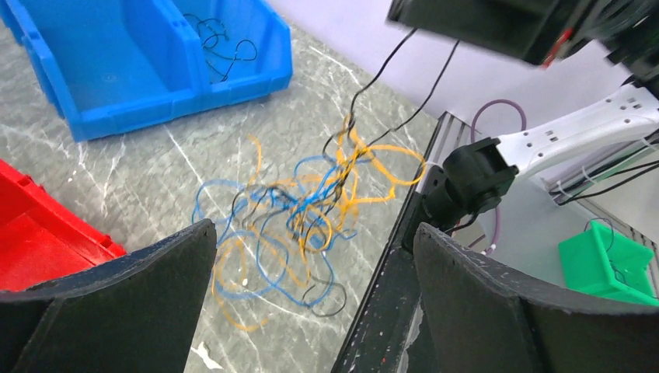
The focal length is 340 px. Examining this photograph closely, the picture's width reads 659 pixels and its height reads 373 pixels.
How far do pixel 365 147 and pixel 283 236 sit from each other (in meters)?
0.23

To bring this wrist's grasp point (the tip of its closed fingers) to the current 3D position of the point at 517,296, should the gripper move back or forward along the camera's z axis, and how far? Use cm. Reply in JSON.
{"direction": "back", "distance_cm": 8.0}

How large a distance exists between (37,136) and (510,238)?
706 millimetres

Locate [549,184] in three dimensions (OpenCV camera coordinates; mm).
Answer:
(478, -9, 719)

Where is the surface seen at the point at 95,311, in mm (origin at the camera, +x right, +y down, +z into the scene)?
(-50, 27, 71)

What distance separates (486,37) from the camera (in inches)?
6.58

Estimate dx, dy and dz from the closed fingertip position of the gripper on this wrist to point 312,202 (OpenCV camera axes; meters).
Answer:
(-0.016, 0.002, 0.329)

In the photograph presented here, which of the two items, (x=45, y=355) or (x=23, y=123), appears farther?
(x=23, y=123)

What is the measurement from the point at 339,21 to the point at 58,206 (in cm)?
62.3

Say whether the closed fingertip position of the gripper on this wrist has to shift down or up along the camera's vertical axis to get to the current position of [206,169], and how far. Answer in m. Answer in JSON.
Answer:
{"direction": "up", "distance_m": 0.043}

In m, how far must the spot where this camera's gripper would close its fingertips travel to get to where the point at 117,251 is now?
0.22

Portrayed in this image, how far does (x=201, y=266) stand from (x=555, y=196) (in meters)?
0.79

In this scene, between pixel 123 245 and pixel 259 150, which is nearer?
pixel 123 245

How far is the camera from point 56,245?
332mm

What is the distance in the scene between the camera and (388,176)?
56.3 cm

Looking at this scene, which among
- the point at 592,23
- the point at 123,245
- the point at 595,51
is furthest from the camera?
the point at 595,51

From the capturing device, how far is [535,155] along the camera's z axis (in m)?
0.42

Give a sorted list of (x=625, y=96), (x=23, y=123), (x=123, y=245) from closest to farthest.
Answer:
(x=123, y=245)
(x=23, y=123)
(x=625, y=96)

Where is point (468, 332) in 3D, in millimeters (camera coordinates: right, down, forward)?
(38, 39, 90)

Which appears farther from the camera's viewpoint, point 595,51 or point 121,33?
point 595,51

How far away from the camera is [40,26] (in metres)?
0.46

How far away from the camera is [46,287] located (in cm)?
7.4

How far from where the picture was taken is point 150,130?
1.458 feet

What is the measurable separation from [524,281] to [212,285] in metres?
0.35

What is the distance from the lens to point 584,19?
6.54 inches

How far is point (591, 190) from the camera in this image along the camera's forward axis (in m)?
0.69

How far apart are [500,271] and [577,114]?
454 mm
